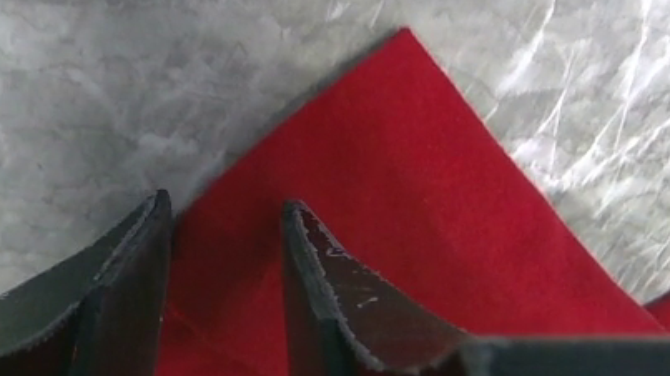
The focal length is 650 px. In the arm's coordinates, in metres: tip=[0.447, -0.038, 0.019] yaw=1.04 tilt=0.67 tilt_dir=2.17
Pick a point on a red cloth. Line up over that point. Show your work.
Red cloth: at (389, 155)
Where the gripper would land: (215, 201)
Offset right in the image ~ 0.044 m
Offset up in the image ~ 0.008 m
Image right, in the arm's axes = (cos(yaw), sin(yaw)) = (cos(1.04), sin(1.04)) = (0.506, 0.862)
Image up, in the arm's axes = (-sin(yaw), cos(yaw)) = (-0.862, 0.506)
Move = offset right * image right + offset up * image up = 0.044 * (0.506, 0.862) + 0.008 * (-0.862, 0.506) = (0.015, 0.042) m
Target = tip + move = (0.447, -0.038) + (0.015, 0.042) = (0.462, 0.004) m
Distance to move = sqrt(0.015**2 + 0.042**2) = 0.045 m
Lined up already (within 0.02 m)? 0.045 >= 0.02, so no
